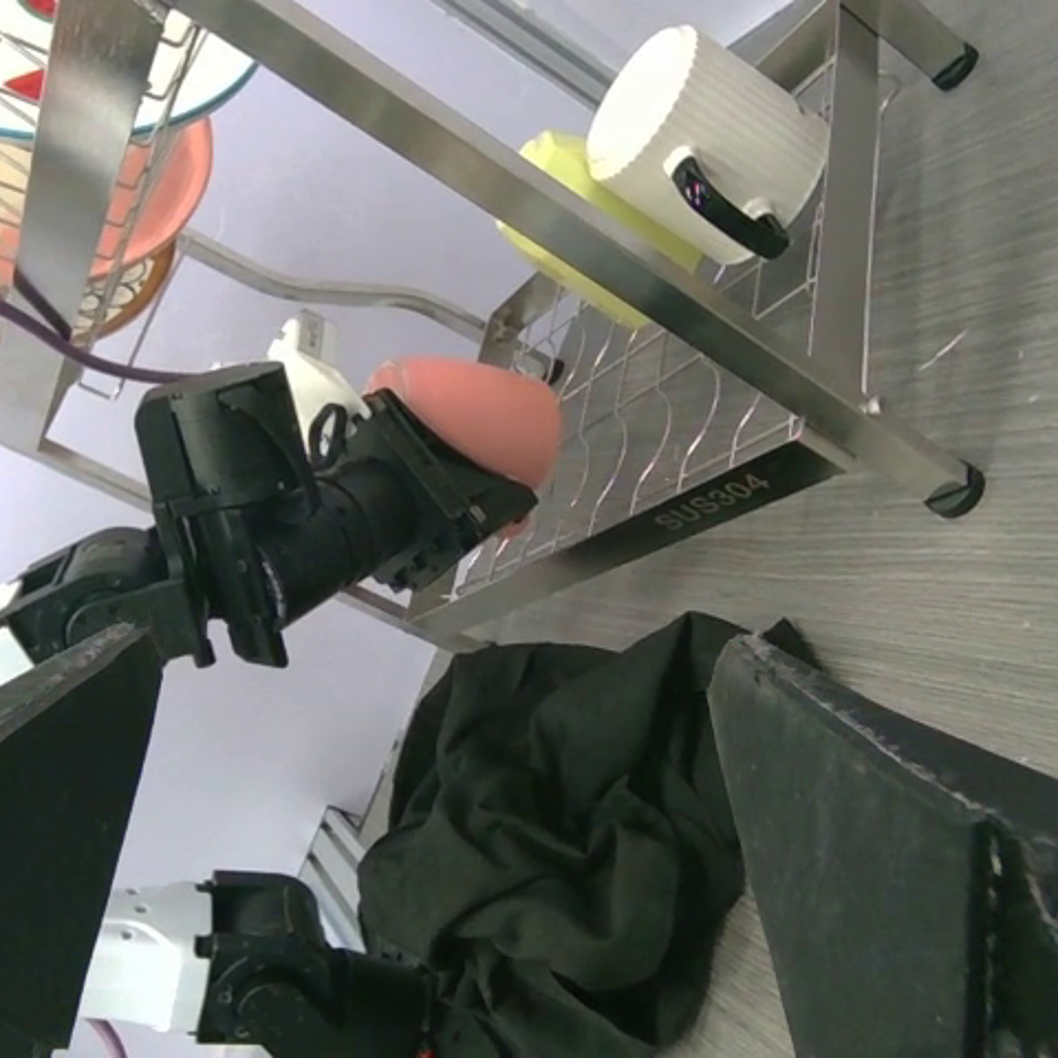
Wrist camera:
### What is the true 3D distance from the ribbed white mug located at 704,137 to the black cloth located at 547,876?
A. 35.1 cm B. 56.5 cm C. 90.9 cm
A

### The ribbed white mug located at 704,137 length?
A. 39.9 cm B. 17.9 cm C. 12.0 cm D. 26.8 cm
C

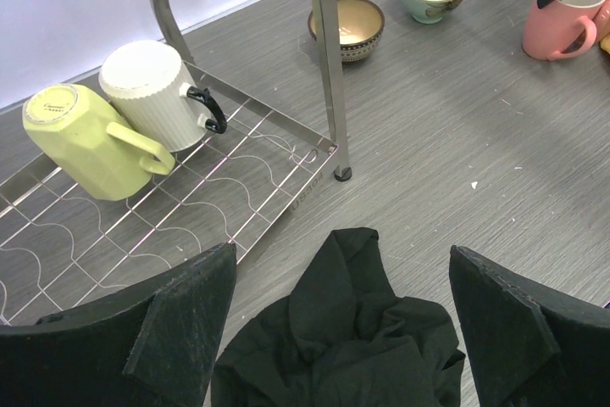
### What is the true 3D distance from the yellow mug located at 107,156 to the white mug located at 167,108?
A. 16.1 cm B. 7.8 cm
B

